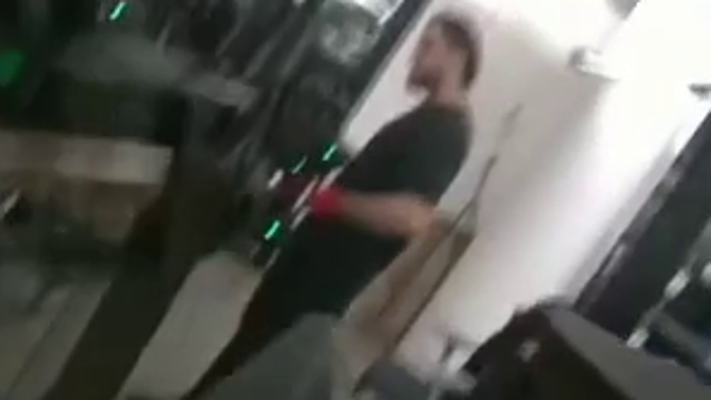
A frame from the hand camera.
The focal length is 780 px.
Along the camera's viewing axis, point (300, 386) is 81 millimetres out.
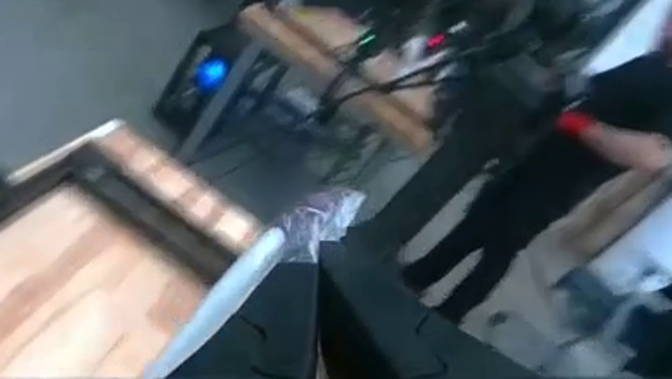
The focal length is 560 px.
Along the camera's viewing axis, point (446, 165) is 617 millimetres out.
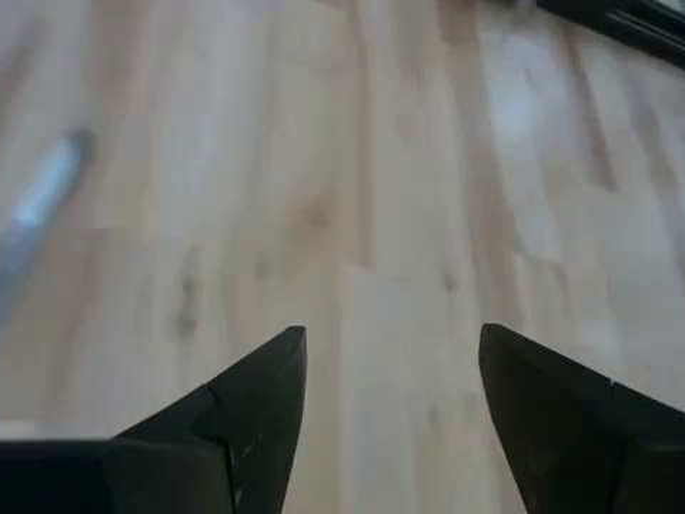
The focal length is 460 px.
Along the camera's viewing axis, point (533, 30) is 449 millimetres out.
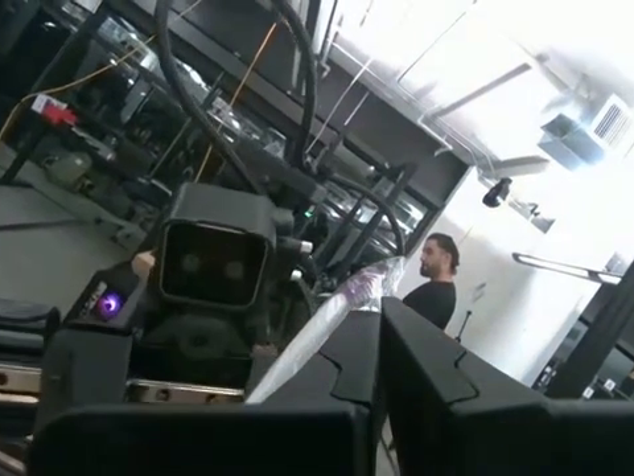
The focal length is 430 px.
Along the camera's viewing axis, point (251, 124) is 4767 millimetres out.
